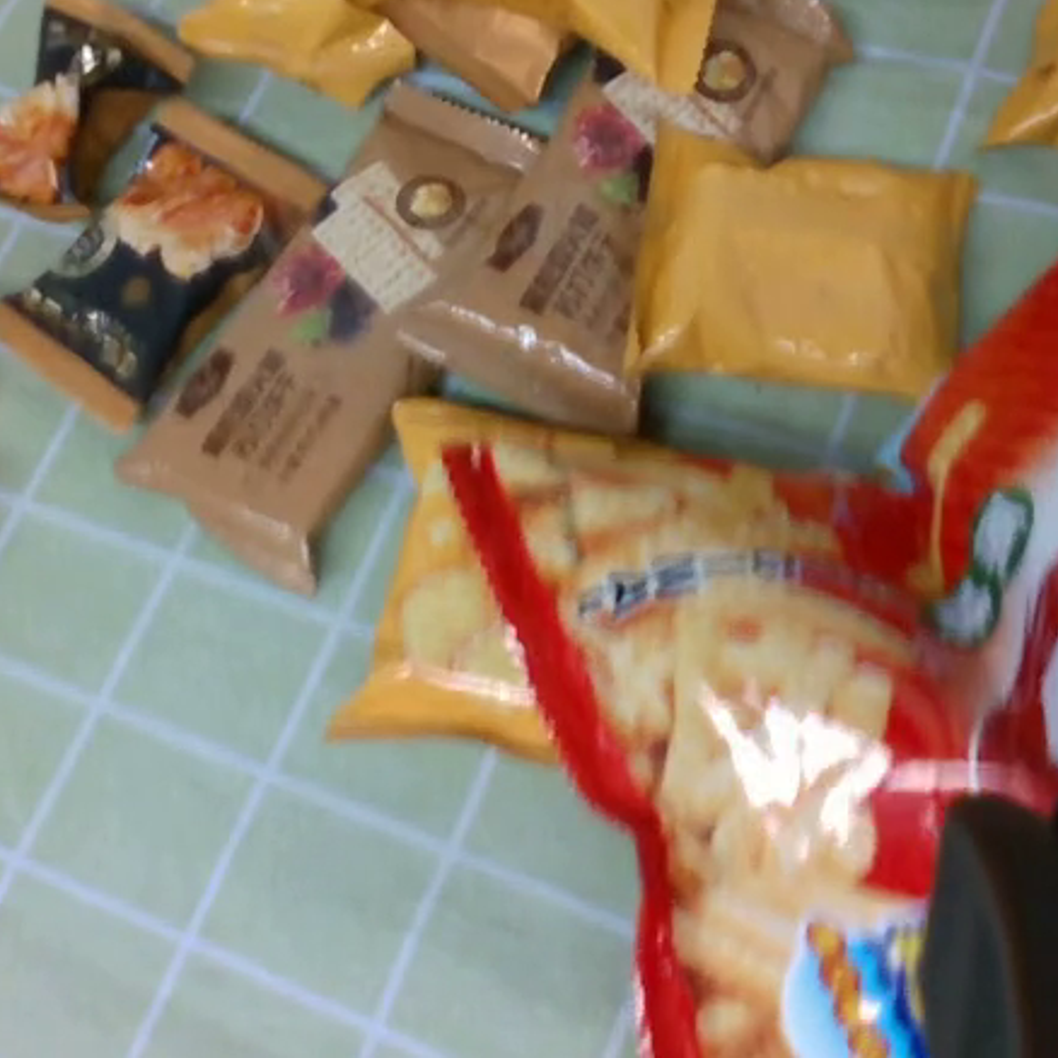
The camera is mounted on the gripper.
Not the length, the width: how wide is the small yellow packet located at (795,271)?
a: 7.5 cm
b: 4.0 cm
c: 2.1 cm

a: 7.5 cm

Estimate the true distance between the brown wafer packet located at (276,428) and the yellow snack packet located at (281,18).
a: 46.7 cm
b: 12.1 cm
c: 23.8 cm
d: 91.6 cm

b: 12.1 cm

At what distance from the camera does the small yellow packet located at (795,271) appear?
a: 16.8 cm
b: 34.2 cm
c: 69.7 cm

b: 34.2 cm

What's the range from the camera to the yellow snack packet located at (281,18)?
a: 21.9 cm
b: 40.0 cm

b: 40.0 cm

